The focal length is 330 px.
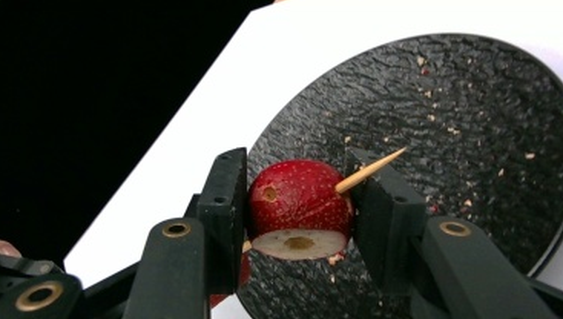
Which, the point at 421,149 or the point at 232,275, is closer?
the point at 232,275

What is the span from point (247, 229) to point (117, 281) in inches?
1.46

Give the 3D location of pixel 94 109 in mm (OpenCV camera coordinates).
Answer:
(-521, -139, 907)

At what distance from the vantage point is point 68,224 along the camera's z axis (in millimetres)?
928

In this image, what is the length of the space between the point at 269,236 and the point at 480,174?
0.389 feet

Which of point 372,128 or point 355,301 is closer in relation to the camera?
point 355,301

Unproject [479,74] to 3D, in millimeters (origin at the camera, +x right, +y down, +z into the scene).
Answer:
(108, -46, 184)

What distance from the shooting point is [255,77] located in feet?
1.386

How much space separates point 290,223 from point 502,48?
164mm

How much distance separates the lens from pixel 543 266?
0.117 meters

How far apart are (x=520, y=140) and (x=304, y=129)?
0.145 meters

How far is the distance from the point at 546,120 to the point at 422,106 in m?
0.067

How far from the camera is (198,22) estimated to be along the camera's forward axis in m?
1.025

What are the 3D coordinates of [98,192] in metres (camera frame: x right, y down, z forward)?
(-0.537, 0.097, 0.960)

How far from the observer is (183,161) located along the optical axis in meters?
0.416

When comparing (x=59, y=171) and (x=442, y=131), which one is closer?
(x=442, y=131)

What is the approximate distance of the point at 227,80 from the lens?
477 mm

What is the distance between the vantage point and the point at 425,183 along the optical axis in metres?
0.176

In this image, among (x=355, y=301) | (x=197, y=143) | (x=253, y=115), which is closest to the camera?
(x=355, y=301)

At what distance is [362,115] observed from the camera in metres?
0.235

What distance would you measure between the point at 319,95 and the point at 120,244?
307mm

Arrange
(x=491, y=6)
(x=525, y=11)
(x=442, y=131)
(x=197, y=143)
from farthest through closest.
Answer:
(x=197, y=143) → (x=491, y=6) → (x=525, y=11) → (x=442, y=131)

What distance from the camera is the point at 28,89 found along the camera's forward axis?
0.815 metres
